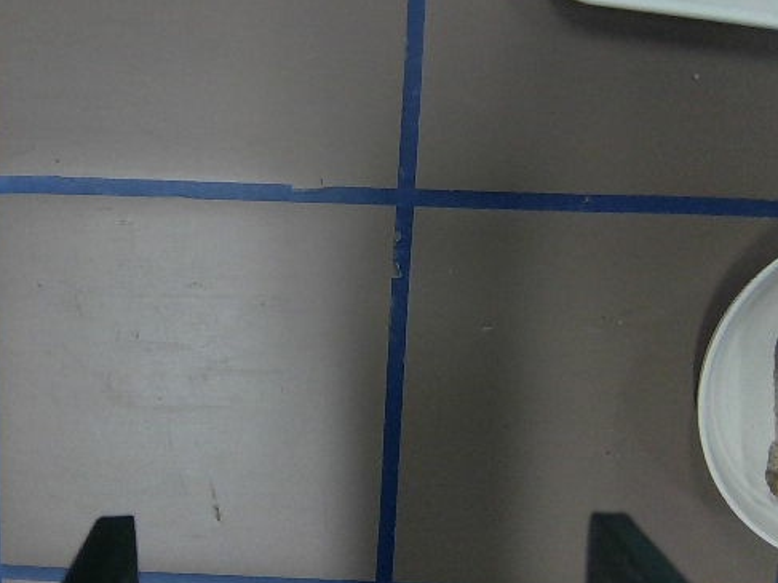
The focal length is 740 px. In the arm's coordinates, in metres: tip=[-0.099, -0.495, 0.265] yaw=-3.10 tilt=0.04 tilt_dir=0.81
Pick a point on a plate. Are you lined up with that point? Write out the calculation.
Plate: at (735, 384)
Where the gripper would land: (334, 302)
Gap right in the picture ≈ 0.229 m
Gap up in the picture ≈ -0.047 m
Picture right, in the arm's axes = (cos(yaw), sin(yaw)) = (cos(-3.10), sin(-3.10)) = (-0.999, -0.042)
Picture up, in the arm's axes = (-sin(yaw), cos(yaw)) = (0.042, -0.999)
Move = gap right · picture right + gap up · picture up = 0.229 · (-0.999, -0.042) + (-0.047) · (0.042, -0.999) = (-0.231, 0.037) m
Target = tip + move = (-0.099, -0.495) + (-0.231, 0.037) = (-0.330, -0.458) m
Length of the move = √((-0.231)² + 0.037²) = 0.234 m
Lined up (within 0.02 m)? 0.234 ≥ 0.02, so no
